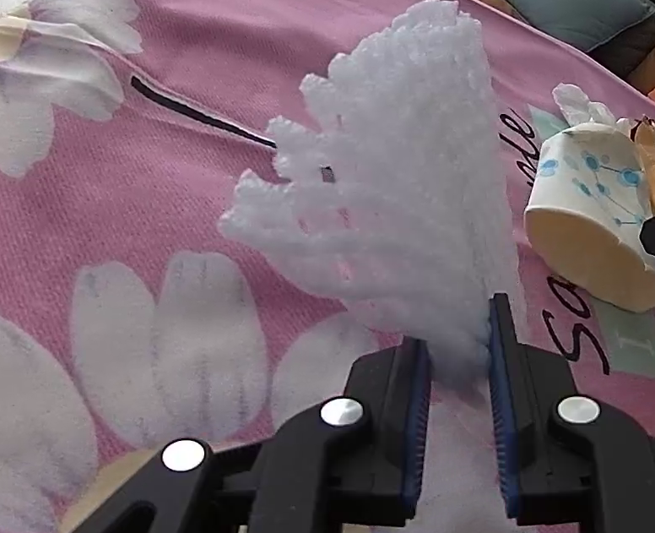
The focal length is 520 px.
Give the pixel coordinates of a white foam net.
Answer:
(392, 175)

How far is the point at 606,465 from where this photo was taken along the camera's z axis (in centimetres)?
6.4

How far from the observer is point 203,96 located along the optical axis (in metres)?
0.19

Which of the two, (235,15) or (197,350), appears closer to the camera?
(197,350)

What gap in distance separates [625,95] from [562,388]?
44.1 centimetres

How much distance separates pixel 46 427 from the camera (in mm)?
107

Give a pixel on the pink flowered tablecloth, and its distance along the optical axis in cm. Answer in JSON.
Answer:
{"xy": [114, 225], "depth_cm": 14.4}

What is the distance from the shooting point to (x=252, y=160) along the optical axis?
18.1 centimetres

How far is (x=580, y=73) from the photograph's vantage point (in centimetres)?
38.2

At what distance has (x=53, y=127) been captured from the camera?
150mm

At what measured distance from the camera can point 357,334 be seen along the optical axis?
157 millimetres

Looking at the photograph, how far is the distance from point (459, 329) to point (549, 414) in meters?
0.03

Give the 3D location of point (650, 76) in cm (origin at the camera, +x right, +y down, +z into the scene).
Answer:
(99.4, -57.9, 130.7)

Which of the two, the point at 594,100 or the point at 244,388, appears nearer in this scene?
the point at 244,388

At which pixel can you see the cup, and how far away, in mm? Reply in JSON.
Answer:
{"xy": [587, 225], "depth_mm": 206}

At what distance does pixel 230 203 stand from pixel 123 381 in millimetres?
69

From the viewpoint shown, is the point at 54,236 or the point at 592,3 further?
the point at 592,3

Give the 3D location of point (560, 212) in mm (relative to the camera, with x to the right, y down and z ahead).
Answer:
(99, -22, 205)

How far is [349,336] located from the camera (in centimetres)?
15.6

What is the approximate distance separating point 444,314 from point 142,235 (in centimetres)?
9.1
